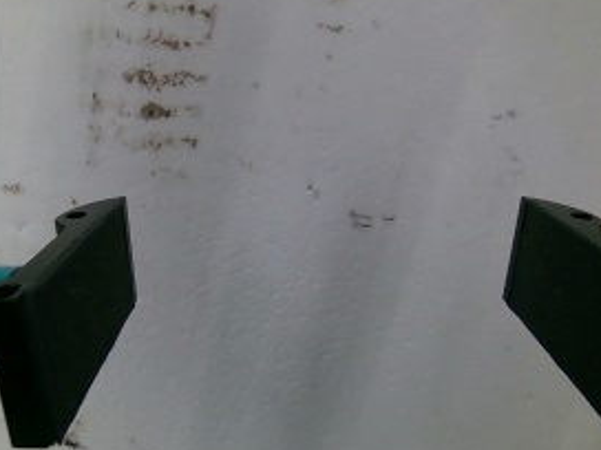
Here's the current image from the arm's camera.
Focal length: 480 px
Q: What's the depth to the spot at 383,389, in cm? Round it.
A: About 18 cm from the camera.
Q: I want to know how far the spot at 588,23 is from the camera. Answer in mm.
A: Around 157 mm.
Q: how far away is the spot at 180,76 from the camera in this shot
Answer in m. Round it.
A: Approximately 0.16 m.
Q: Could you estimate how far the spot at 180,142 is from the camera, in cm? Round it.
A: Around 17 cm.
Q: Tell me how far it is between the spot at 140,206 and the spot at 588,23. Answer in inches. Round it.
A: Roughly 6 in in a straight line.
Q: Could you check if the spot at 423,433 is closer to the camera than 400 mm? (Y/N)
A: Y
